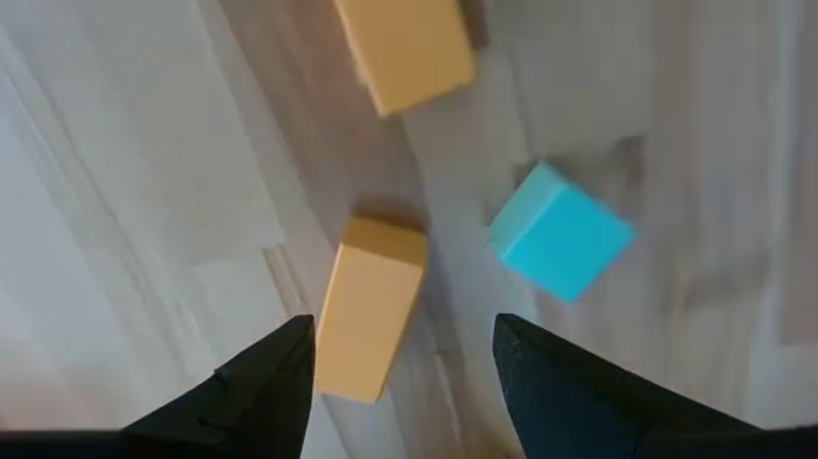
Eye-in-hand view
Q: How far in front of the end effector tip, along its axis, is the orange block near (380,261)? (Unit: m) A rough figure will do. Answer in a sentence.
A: The forward offset of the orange block near (380,261) from the gripper's fingertips along the approach axis is 0.04 metres.
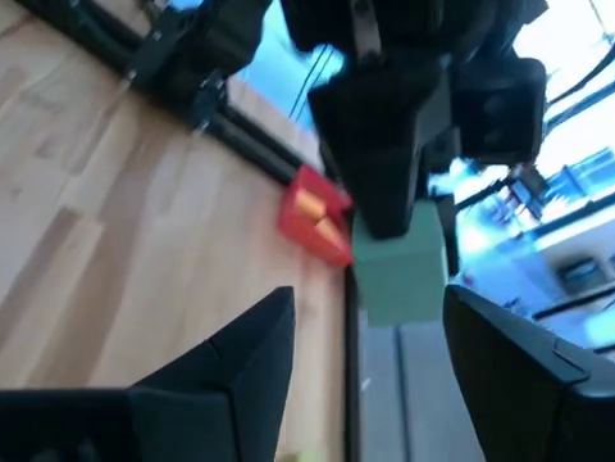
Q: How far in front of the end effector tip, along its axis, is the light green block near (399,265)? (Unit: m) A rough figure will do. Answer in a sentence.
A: The forward offset of the light green block near (399,265) from the gripper's fingertips along the approach axis is 0.03 metres.
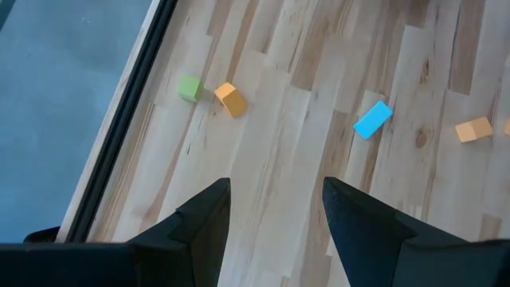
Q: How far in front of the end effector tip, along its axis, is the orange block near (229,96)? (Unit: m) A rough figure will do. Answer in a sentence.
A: The forward offset of the orange block near (229,96) from the gripper's fingertips along the approach axis is 0.31 metres.
